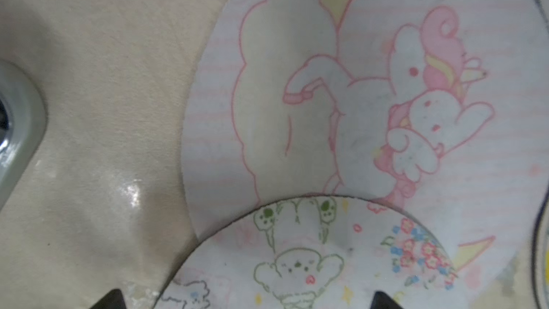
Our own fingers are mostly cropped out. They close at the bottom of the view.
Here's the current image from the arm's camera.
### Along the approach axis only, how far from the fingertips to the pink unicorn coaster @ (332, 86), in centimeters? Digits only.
4.4

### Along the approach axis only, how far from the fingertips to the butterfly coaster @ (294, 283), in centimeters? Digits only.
1.9

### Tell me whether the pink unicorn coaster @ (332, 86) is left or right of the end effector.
right

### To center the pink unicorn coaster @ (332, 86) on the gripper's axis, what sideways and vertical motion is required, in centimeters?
right by 3.0, up by 7.0

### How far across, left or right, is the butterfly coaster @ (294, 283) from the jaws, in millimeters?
right by 17

